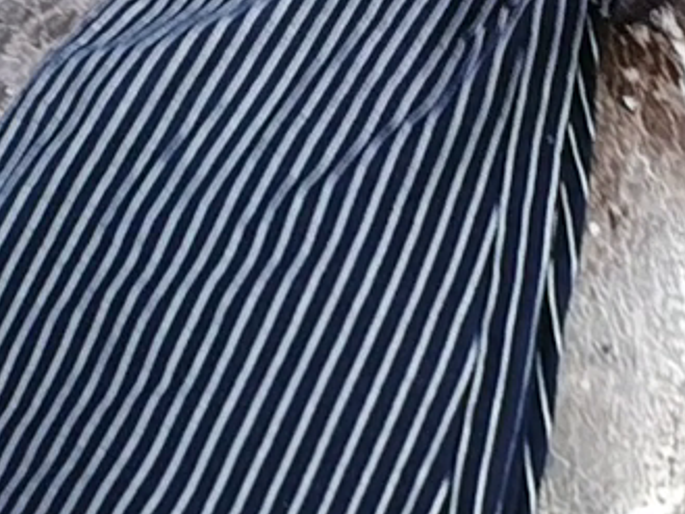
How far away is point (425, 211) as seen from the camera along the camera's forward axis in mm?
189

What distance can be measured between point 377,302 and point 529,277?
4.0 centimetres

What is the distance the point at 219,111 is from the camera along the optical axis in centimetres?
20.3

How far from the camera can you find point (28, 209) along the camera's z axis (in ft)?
0.631

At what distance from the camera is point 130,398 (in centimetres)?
17.3

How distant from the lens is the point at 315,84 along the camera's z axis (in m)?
0.206

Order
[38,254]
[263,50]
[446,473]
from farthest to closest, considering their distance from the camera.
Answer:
[263,50]
[38,254]
[446,473]

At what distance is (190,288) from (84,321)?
0.030m

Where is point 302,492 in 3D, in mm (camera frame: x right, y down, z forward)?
(-9, 55, 162)

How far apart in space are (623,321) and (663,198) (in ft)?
0.135

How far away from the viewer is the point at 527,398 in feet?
0.552

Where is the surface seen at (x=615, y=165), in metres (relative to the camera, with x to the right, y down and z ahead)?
(0.079, -0.028, 0.198)

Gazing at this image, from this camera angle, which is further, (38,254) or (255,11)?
(255,11)

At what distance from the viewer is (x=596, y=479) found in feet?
0.538

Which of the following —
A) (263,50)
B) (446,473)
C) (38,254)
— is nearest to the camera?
(446,473)

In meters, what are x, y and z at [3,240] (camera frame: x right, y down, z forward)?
(-0.097, -0.007, 0.189)

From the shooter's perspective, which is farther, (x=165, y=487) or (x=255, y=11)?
(x=255, y=11)

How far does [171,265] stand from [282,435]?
54 millimetres

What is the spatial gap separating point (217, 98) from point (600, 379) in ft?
0.434

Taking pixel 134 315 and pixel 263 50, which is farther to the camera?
pixel 263 50

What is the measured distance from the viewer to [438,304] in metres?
0.179

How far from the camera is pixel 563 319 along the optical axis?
0.582ft

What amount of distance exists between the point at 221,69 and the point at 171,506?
0.126m
